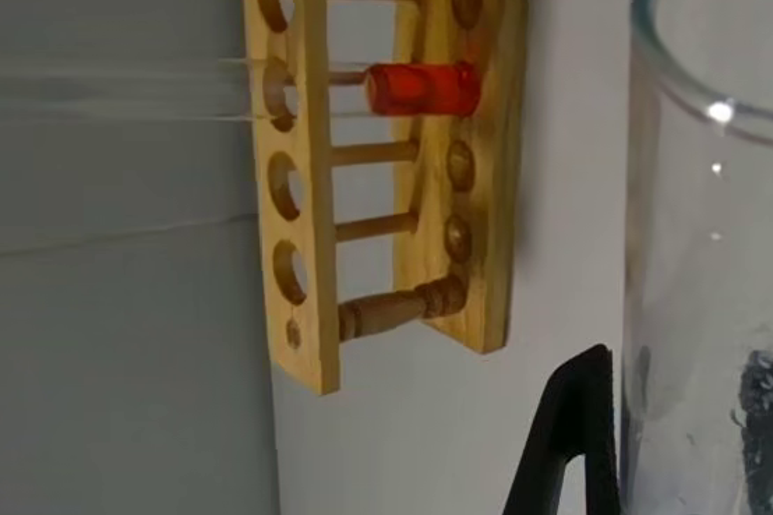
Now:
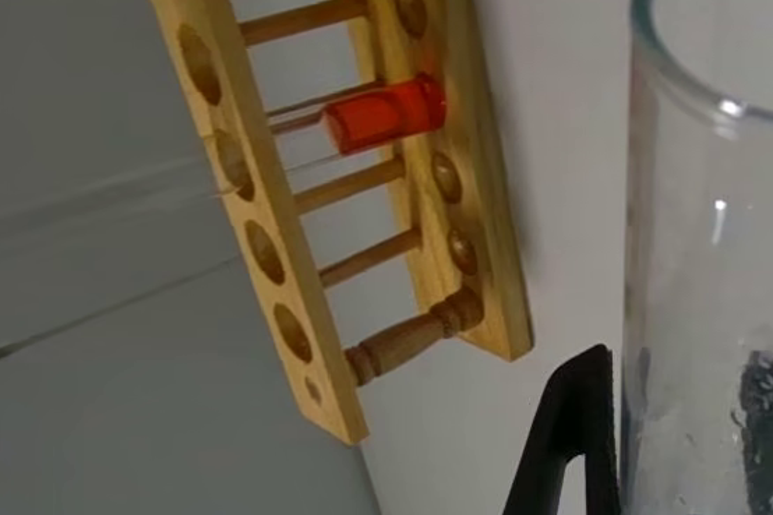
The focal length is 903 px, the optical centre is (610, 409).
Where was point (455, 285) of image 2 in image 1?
[441, 271]
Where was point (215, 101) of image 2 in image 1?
[279, 29]
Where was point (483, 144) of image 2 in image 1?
[506, 138]
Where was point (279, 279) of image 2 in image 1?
[292, 217]
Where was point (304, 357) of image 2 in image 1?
[294, 300]
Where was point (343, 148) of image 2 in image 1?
[377, 109]
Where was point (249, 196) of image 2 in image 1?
[285, 126]
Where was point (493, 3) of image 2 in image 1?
[547, 11]
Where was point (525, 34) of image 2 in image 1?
[573, 43]
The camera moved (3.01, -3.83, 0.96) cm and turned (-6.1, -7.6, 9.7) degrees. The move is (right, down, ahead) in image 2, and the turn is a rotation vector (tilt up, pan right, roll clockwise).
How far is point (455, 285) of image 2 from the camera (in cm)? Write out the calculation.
Same point in image 1: (441, 271)
Lens distortion: small
With the camera's turn undone = (441, 271) rotated by (6.1, 7.6, -9.7) degrees = (531, 195)
Disparity in y = 195 − 285 = -90 px
Pixels from centre = 195 − 409 = -214 px
Depth = (focal length × move down − pixels from centre × move ahead) / disparity = (903 × (-3.83) − (-214) × 0.96) / (-90) = (-3458.49 − (-205.44)) / (-90) = -3253.05 / (-90) = 36.1 cm
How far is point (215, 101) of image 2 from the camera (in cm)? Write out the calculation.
Same point in image 1: (279, 29)
Lens distortion: small
With the camera's turn undone = (279, 29) rotated by (6.1, 7.6, -9.7) degrees = (330, -17)
Disparity in y = -17 − 101 = -118 px
Pixels from centre = -17 − 409 = -426 px
Depth = (focal length × move down − pixels from centre × move ahead) / disparity = (903 × (-3.83) − (-426) × 0.96) / (-118) = (-3458.49 − (-408.96)) / (-118) = -3049.53 / (-118) = 25.8 cm
